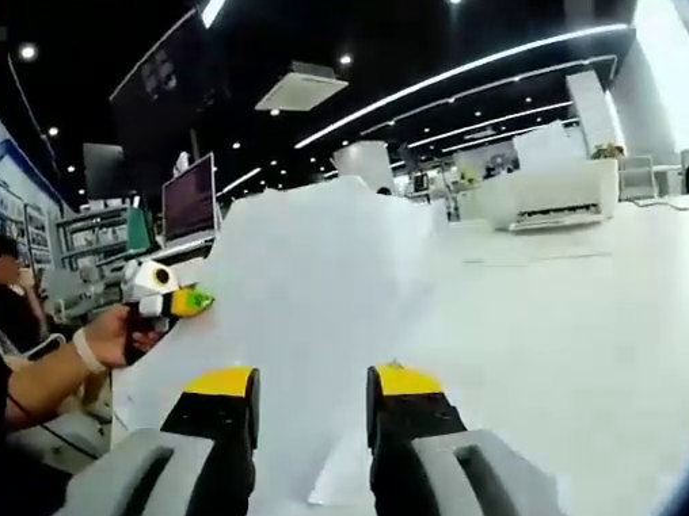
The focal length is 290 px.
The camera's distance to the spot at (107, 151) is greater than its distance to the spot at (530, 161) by 14 inches.
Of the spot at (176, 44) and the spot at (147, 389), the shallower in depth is the spot at (147, 389).
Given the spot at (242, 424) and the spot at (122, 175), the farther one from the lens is the spot at (122, 175).
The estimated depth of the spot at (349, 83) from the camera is 135 inches.
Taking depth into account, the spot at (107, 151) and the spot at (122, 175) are 7 inches apart.
